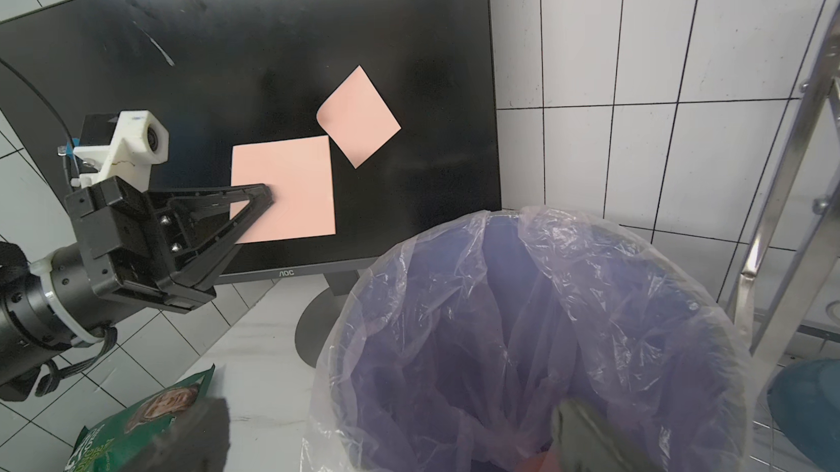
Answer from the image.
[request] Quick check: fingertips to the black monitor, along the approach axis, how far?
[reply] About 0.349 m
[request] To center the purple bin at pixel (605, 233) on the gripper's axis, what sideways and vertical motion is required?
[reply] Right by 0.168 m, then down by 0.041 m
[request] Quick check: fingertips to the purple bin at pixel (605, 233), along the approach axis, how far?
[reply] About 0.178 m
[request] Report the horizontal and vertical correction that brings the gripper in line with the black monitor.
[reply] Left by 0.165 m, then up by 0.078 m
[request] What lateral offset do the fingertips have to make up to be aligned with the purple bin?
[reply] Right by 0.168 m
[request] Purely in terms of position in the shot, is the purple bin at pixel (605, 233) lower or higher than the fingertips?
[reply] Higher
